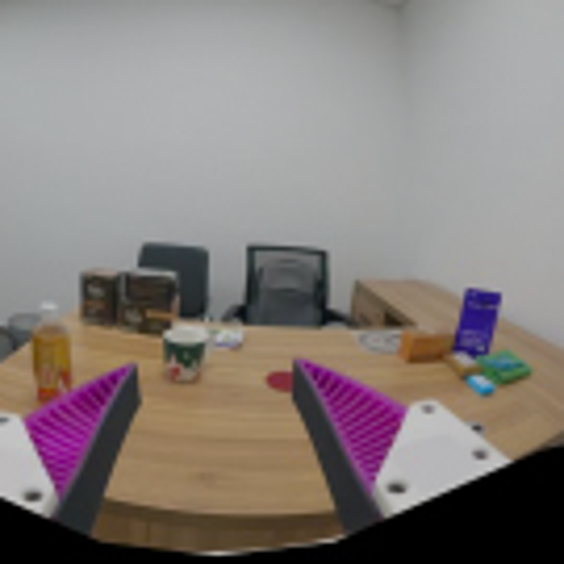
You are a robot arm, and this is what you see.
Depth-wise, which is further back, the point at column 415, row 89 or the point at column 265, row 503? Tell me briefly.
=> The point at column 415, row 89.
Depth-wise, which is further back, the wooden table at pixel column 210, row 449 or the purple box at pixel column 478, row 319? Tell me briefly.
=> The purple box.
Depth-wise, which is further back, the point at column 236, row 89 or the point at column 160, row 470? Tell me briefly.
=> The point at column 236, row 89.
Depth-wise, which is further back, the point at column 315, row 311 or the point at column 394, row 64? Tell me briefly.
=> The point at column 394, row 64.
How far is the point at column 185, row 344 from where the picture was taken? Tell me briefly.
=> Looks like 68.6 cm.
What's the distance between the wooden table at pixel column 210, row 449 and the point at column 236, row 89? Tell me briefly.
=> Roughly 194.1 cm in a straight line.
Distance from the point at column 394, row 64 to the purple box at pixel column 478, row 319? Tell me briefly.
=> Somewhere around 190.0 cm.
